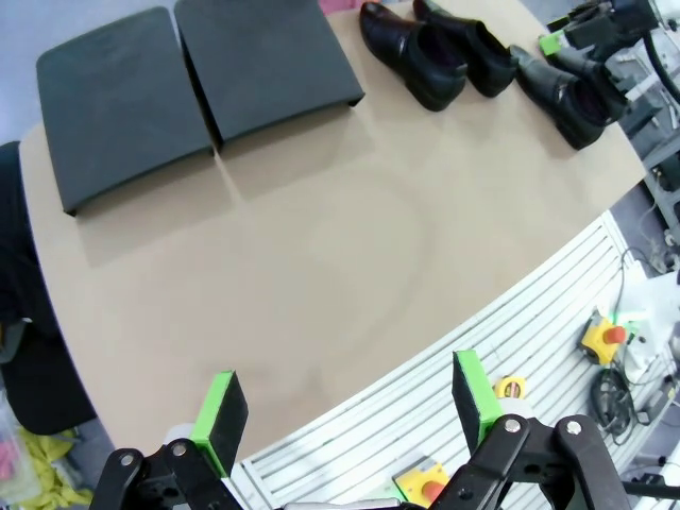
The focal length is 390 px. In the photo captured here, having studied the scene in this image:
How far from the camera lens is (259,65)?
18.67 inches

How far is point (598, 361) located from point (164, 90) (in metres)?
0.942

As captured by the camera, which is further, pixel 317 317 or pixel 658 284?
pixel 658 284

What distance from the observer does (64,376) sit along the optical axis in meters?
0.822

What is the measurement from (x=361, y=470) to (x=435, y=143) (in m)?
0.551

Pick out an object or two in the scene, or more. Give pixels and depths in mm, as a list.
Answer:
- shoes [410,37]: 546 mm
- stand [271,65]: 480 mm

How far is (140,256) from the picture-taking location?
0.458 m

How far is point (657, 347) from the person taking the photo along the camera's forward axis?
2.196 ft

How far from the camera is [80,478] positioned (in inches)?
39.57

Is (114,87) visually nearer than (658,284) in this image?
Yes

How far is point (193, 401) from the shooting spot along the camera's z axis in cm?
42.8

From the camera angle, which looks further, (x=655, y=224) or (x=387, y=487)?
(x=655, y=224)

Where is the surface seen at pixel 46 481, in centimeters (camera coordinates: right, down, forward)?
(-104.5, 77.9, 90.1)

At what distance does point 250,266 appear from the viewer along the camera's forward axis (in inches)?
19.16

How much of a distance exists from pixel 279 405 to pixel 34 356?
85.5cm

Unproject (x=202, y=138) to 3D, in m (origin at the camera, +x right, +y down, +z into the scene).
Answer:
(-0.176, -0.154, 0.448)

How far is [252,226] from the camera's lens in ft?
1.643

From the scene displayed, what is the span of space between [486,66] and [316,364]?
577mm
